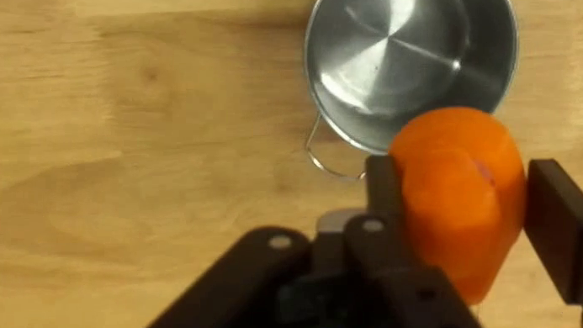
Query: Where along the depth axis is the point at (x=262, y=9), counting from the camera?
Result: The depth is 320 mm.
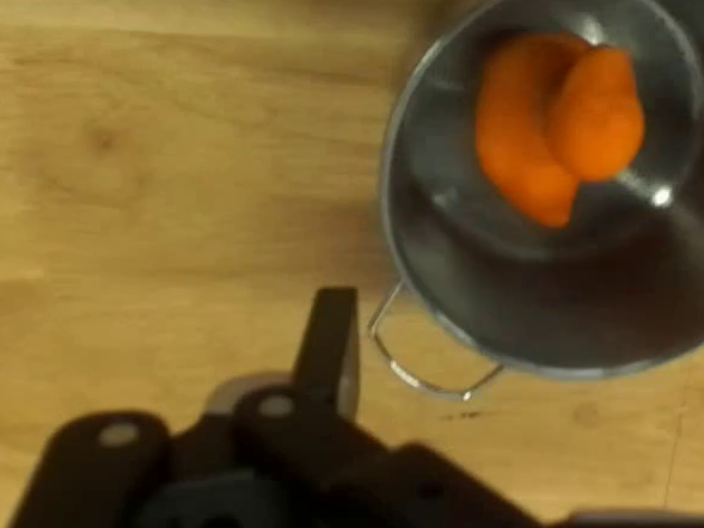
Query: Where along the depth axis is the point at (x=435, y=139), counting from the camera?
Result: The depth is 236 mm.
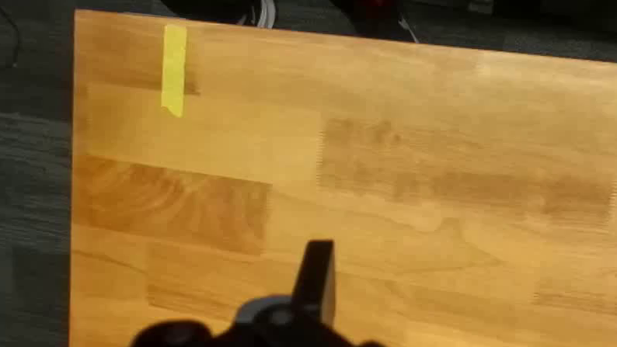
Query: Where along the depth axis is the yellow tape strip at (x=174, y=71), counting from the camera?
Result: The depth is 597 mm.
